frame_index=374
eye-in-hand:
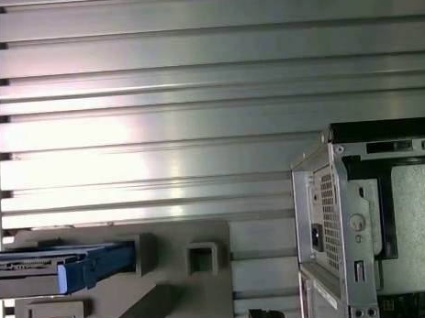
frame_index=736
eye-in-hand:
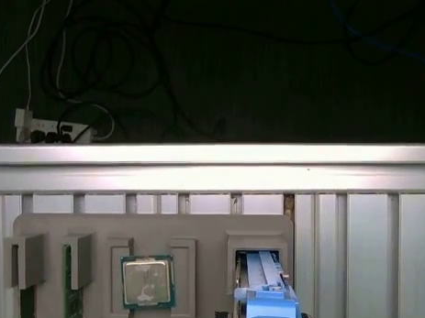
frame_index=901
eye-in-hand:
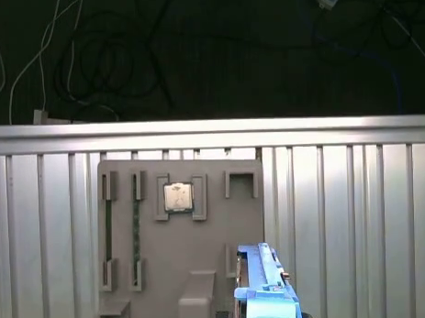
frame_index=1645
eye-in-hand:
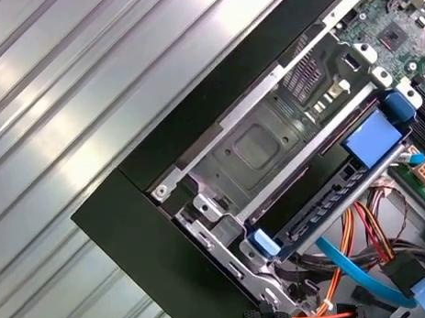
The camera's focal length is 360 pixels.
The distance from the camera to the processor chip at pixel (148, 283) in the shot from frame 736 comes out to 10.0 inches.
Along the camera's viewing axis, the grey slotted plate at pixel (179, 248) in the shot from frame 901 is 18.0 inches out.
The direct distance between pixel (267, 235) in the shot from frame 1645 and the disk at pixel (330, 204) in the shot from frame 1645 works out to 1.7 inches.
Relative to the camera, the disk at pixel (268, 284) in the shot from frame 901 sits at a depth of 6.0 inches.
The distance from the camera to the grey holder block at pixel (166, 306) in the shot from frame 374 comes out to 13.4 inches.
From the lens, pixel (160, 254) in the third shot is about 18.0 inches away.
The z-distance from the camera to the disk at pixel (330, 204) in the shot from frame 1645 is 8.0 inches.
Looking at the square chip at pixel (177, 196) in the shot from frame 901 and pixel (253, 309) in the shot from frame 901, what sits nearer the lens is pixel (253, 309) in the shot from frame 901.
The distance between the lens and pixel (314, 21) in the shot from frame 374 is 15.4 inches.
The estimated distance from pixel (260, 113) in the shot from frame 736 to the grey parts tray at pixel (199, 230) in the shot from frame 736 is 35.2 inches.
